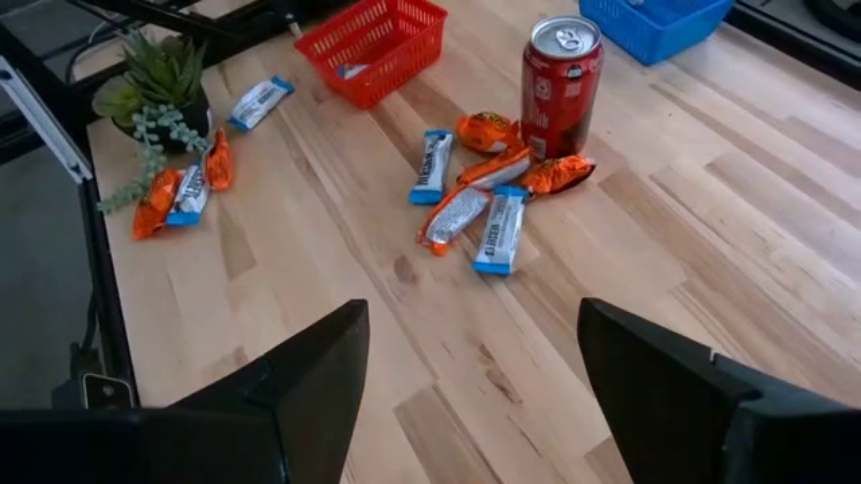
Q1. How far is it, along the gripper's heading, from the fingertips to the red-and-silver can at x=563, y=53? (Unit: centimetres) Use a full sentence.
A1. Projected onto the approach axis, the distance from the fingertips to the red-and-silver can comes to 27.3 cm.

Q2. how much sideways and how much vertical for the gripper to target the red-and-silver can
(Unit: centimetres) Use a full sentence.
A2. The gripper is lined up with the red-and-silver can once it moves 8.5 cm right and 7.5 cm up.

